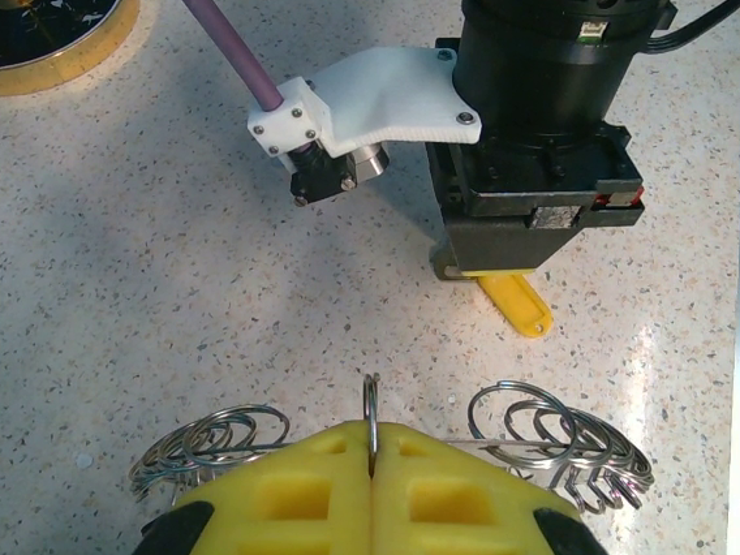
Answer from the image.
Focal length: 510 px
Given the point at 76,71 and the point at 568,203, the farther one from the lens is the point at 76,71.
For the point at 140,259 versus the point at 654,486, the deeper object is the point at 140,259.
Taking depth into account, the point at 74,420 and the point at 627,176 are 26.0cm apart.
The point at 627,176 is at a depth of 16.7cm.
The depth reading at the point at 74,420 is 24.2cm.
